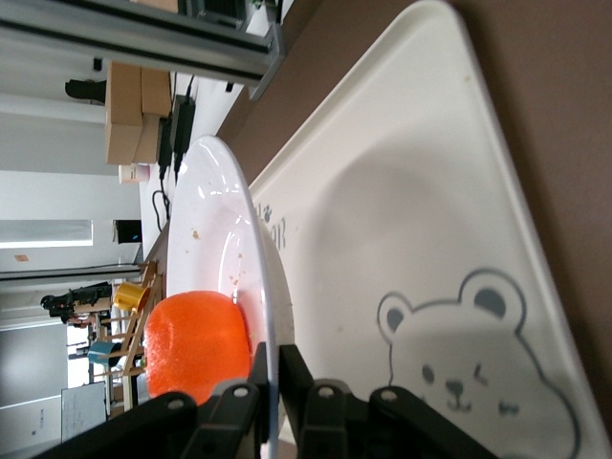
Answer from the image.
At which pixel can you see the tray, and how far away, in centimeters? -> (x=402, y=220), 24 centimeters
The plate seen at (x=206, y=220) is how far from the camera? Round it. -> 24 centimeters
